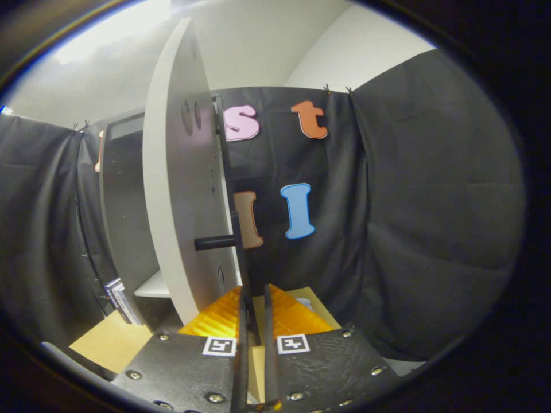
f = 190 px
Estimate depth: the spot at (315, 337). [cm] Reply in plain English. The z-distance from the camera to the spot at (315, 337) is 6.3 centimetres.
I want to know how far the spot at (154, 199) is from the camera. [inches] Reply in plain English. The estimated depth of the spot at (154, 199) from the camera is 3.3 inches.
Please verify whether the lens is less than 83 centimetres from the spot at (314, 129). yes
